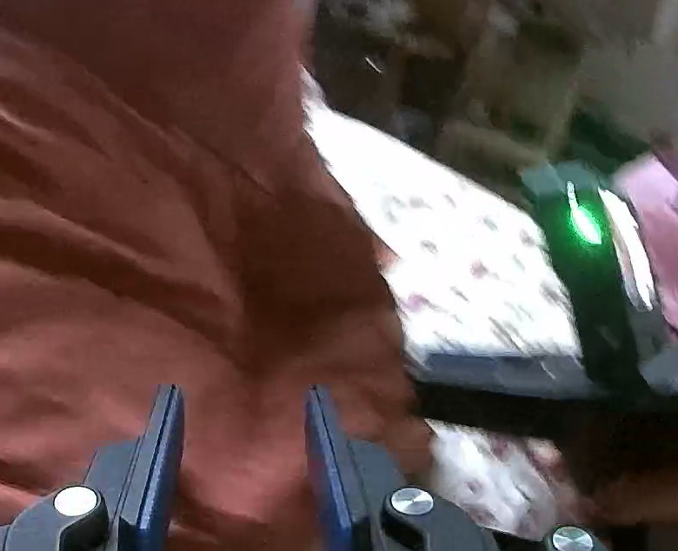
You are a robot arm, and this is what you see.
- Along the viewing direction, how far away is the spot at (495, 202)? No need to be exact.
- 0.6 m.
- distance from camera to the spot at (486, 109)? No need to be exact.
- 1.9 m.
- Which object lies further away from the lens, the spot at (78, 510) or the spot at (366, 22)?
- The spot at (366, 22).
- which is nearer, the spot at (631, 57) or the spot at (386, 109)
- The spot at (386, 109).
